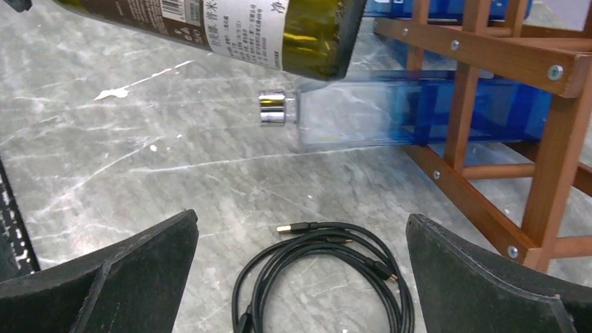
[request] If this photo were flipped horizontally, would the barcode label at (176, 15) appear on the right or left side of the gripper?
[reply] Right
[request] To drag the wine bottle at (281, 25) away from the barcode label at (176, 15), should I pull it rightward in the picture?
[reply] Yes
